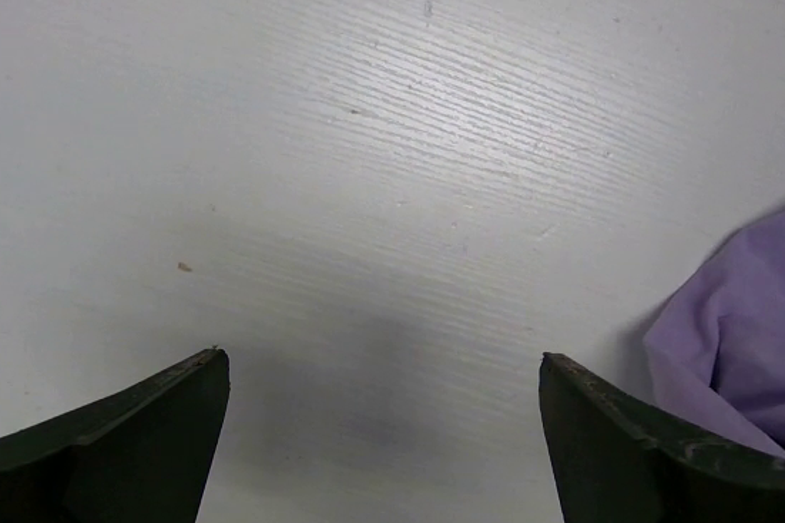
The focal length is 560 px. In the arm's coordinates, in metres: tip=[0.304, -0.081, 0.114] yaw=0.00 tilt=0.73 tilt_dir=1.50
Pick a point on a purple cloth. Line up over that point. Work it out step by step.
Purple cloth: at (758, 345)
Where the gripper would land: (376, 301)
Offset right in the image ~ 0.175 m
Offset up in the image ~ -0.020 m
Image right, in the arm's axes = (cos(yaw), sin(yaw)) = (cos(0.00), sin(0.00)) = (1.000, 0.000)
Image up, in the arm's axes = (-sin(yaw), cos(yaw)) = (0.000, 1.000)
Move = offset right * image right + offset up * image up = 0.175 * (1.000, 0.000) + (-0.020) * (0.000, 1.000) = (0.175, -0.020) m
New position = tip + move = (0.304, -0.081) + (0.175, -0.020) = (0.479, -0.101) m
Distance to move = sqrt(0.175**2 + (-0.020)**2) = 0.176 m
Already lined up (within 0.02 m)? 0.176 >= 0.02, so no
